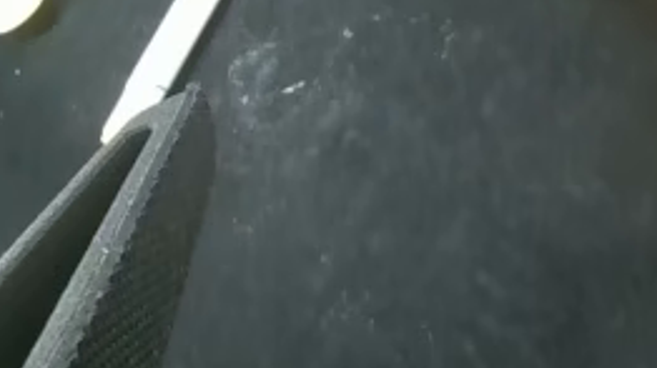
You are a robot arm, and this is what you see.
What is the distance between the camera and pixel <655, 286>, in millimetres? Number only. 291
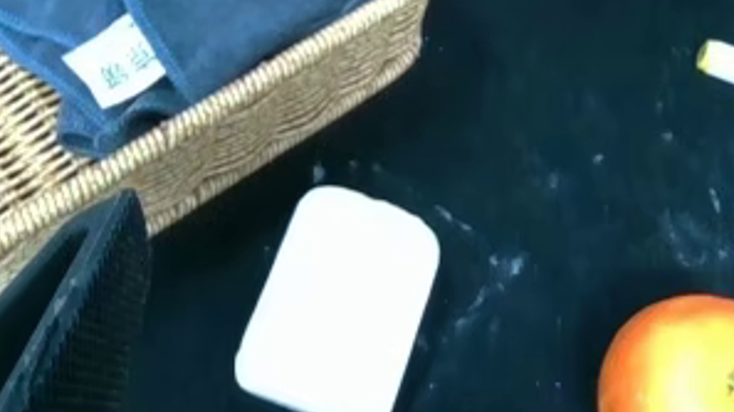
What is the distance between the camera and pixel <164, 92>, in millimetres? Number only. 298
